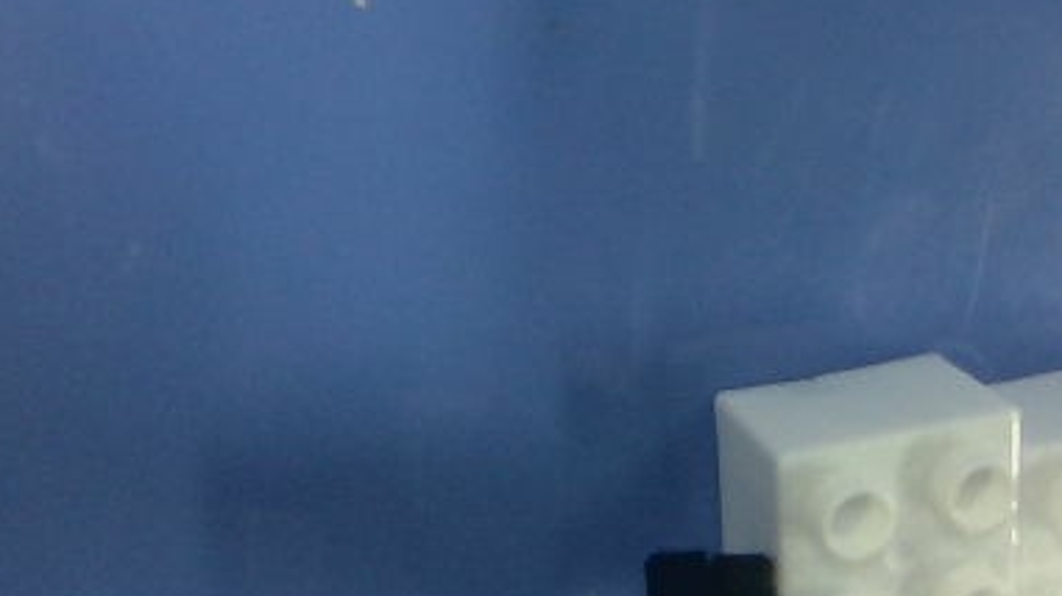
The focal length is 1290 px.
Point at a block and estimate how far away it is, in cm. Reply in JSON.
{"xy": [868, 480], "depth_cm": 14.9}
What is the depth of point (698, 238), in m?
0.16
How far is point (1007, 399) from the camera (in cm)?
17.1
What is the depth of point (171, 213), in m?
0.14
